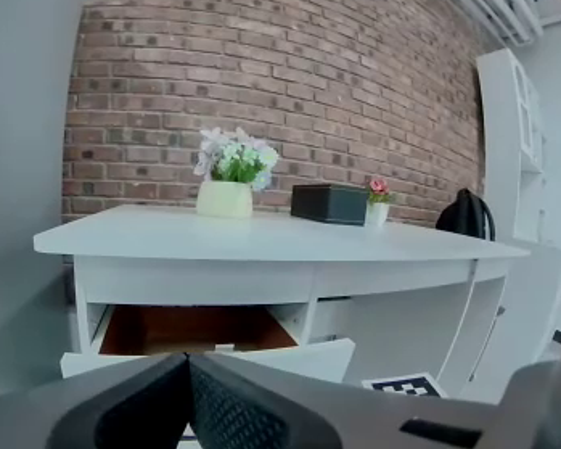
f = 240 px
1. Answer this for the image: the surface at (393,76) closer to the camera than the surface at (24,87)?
Nope.
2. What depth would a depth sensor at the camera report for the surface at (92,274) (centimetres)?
I'd say 21.5 centimeters.
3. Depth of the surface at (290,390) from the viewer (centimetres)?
The depth is 6.8 centimeters.
